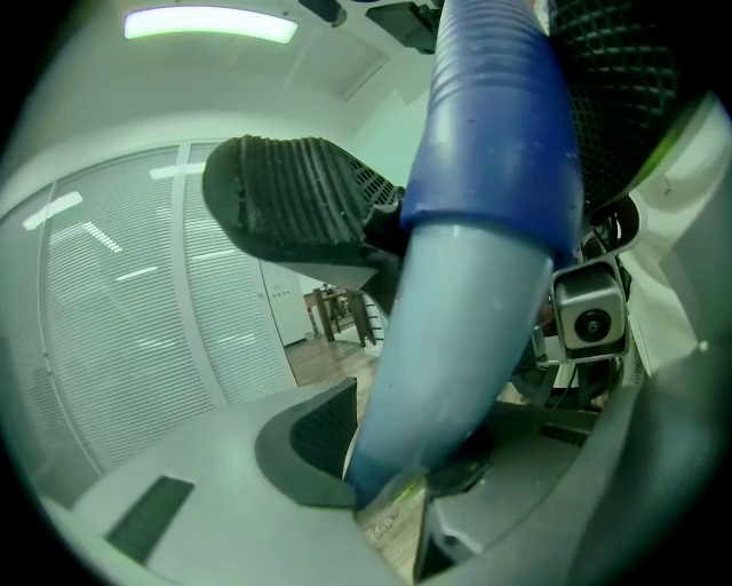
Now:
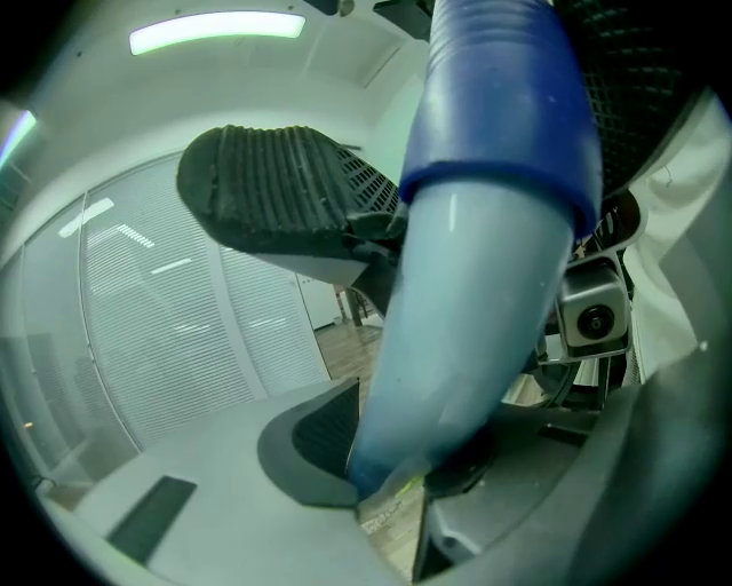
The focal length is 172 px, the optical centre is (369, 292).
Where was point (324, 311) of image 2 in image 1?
[294, 327]
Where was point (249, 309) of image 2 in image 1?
[215, 324]
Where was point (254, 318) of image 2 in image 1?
[220, 334]
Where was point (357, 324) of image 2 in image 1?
[330, 339]
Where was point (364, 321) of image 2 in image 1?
[337, 336]
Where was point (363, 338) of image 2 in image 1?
[336, 354]
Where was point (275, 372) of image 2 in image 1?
[243, 392]
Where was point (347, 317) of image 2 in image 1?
[319, 332]
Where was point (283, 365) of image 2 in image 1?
[251, 385]
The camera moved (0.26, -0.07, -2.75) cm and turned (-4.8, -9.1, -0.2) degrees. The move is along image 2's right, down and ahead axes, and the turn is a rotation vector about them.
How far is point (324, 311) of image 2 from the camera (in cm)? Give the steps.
Match in image 1: (294, 327)
Lens distortion: small
With the camera's turn undone = (294, 327) rotated by (4.8, 9.1, 0.2) degrees = (325, 311)
Parallax in x = 325 - 324 = 1 px, too small to triangulate
Estimated depth ≈ 505.4 cm
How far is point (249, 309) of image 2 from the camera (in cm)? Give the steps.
Match in image 1: (215, 324)
Lens distortion: too large to triangulate
Estimated depth ≈ 101.1 cm
